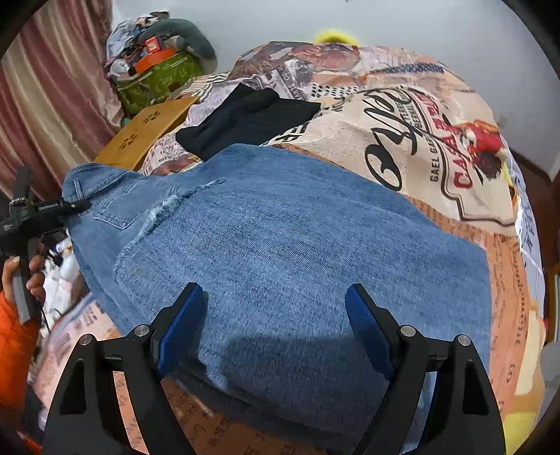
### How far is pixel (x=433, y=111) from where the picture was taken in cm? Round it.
24 cm or so.

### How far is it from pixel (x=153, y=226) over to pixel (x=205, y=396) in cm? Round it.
Roughly 13 cm.

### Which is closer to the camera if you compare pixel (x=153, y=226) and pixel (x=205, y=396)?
That would be pixel (x=205, y=396).

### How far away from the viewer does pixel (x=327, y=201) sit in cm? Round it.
The depth is 16 cm.

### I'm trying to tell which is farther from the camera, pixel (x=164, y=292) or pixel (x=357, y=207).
Pixel (x=357, y=207) sits farther back.

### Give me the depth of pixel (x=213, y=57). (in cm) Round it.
I'd estimate 118 cm.

